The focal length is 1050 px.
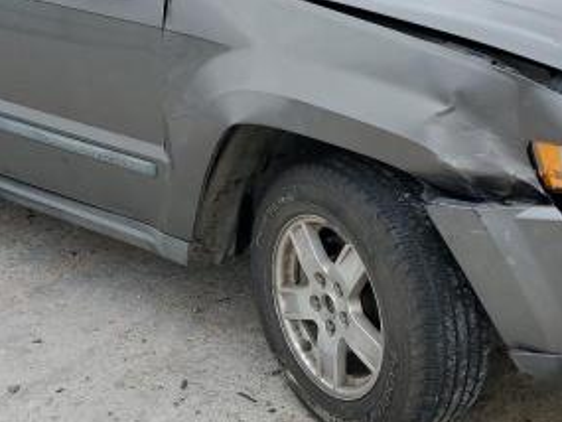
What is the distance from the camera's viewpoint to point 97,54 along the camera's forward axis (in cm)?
327

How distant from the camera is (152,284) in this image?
158 inches

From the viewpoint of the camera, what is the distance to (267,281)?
3.07 m

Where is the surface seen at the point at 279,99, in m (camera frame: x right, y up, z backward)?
(-0.01, 0.30, -2.76)

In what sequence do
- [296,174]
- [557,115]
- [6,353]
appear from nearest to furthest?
[557,115] < [296,174] < [6,353]

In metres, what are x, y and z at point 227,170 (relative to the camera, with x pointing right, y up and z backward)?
(-0.16, 0.12, -3.05)

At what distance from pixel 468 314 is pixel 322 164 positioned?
55 cm

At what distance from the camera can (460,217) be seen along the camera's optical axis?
245cm

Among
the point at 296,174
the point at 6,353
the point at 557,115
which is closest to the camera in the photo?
the point at 557,115

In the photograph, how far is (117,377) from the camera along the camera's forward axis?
3.36 meters

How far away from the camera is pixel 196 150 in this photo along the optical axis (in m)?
3.04

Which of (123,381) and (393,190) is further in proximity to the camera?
(123,381)

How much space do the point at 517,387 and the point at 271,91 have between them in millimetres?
1238

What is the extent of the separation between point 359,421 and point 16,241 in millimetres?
2121

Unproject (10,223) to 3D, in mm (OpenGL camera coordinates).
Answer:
(-1198, -55, -4652)

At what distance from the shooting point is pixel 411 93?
8.25ft

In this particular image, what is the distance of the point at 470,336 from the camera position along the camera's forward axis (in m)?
2.64

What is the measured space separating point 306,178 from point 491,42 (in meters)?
0.63

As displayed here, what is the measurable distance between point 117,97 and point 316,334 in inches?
38.0

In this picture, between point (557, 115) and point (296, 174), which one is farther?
point (296, 174)

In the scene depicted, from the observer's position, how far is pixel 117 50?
126 inches

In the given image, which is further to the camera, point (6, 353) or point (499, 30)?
point (6, 353)

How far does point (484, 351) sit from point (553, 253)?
430mm
